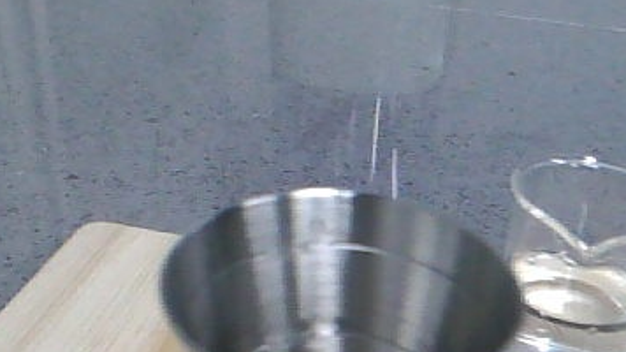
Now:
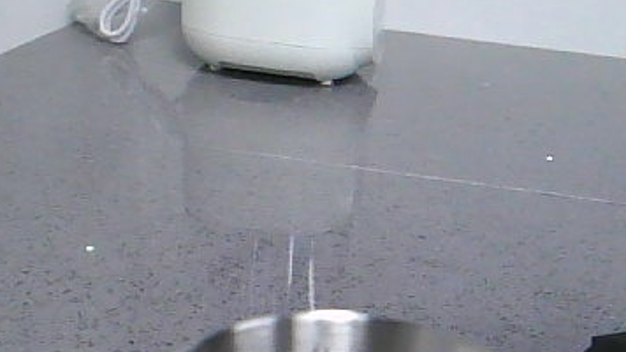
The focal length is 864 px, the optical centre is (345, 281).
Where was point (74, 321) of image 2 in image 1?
[151, 138]
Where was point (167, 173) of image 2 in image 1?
[249, 10]
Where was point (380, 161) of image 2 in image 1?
[472, 2]
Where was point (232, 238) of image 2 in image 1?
[313, 70]
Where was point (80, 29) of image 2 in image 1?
out of view
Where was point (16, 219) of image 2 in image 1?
[97, 47]
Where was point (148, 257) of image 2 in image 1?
[226, 85]
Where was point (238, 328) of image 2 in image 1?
moved
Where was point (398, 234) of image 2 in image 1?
[486, 71]
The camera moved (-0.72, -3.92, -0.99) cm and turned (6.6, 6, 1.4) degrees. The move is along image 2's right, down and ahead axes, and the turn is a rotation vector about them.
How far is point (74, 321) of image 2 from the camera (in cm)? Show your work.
Match in image 1: (151, 138)
Lens distortion: small
Without the rotation = (151, 138) rotated by (-6.6, -6, -1.4) degrees = (54, 242)
Disparity in y = 242 − 321 = -79 px
Pixels from centre = 242 − 281 = -39 px
Depth = (focal length × move down − pixels from centre × move ahead) / disparity = (864 × (-3.92) − (-39) × (-0.99)) / (-79) = (-3386.88 − 38.61) / (-79) = -3425.49 / (-79) = 43.4 cm
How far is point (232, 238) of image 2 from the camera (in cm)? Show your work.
Match in image 1: (313, 70)
Lens distortion: small
Without the rotation = (313, 70) rotated by (-6.6, -6, -1.4) degrees = (219, 174)
Disparity in y = 174 − 238 = -64 px
Pixels from centre = 174 − 281 = -107 px
Depth = (focal length × move down − pixels from centre × move ahead) / disparity = (864 × (-3.92) − (-107) × (-0.99)) / (-64) = (-3386.88 − 105.93) / (-64) = -3492.81 / (-64) = 54.6 cm
